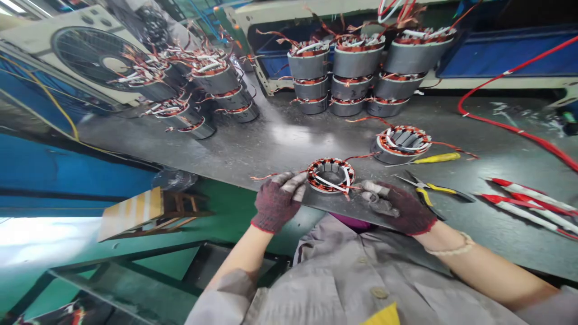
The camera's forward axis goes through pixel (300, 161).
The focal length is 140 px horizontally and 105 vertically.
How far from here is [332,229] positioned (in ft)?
1.49

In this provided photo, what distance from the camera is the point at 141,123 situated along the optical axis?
2.546ft

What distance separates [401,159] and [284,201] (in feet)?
1.23

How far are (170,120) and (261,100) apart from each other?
1.262 feet

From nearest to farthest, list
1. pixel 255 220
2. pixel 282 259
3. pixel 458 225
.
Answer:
pixel 255 220
pixel 458 225
pixel 282 259

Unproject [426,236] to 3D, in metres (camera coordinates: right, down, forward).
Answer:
(0.215, 0.170, 0.241)

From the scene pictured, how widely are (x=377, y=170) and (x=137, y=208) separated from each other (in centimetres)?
134.7

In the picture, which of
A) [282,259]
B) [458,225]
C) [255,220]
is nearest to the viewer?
[255,220]

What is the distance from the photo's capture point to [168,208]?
0.96 metres

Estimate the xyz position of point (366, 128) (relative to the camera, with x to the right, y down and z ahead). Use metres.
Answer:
(0.230, -0.150, 0.490)

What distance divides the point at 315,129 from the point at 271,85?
0.36m

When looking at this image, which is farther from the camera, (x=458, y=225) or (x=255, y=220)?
(x=458, y=225)

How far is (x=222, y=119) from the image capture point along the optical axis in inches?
26.01

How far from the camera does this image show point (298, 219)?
3.441 feet

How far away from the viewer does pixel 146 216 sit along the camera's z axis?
0.82 meters

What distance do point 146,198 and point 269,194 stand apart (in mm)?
1149

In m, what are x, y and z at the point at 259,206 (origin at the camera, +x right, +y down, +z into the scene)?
(-0.077, 0.115, 0.271)

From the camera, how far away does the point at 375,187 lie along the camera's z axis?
27.4 centimetres

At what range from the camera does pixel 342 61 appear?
0.36 m

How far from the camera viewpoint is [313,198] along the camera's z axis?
0.40 meters

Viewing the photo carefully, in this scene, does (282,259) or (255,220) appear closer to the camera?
(255,220)

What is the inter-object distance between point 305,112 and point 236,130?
30.7 cm
